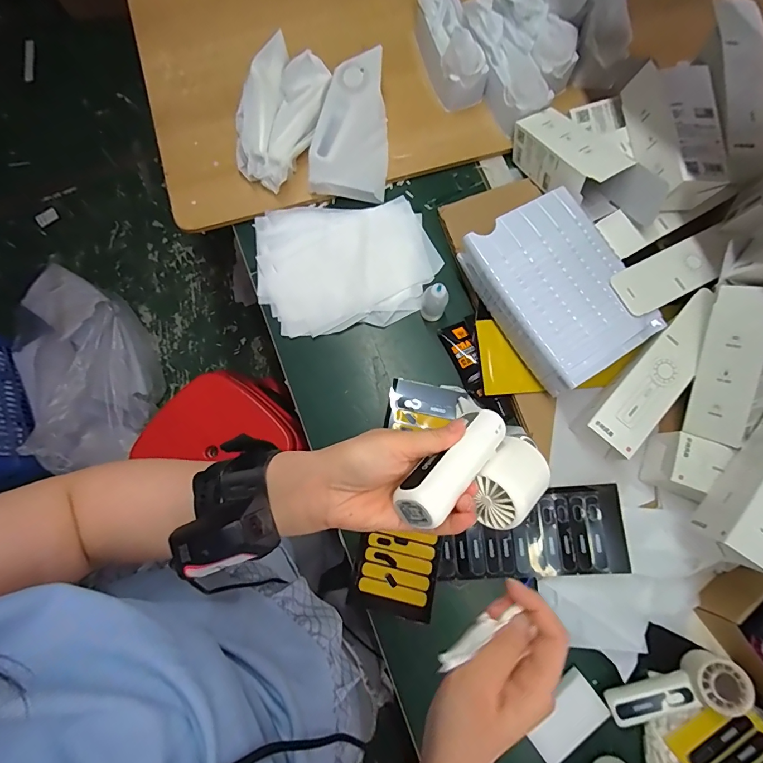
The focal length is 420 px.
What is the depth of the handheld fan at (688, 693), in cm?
52.5
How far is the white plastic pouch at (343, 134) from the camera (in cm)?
63.8
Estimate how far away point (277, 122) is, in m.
0.595
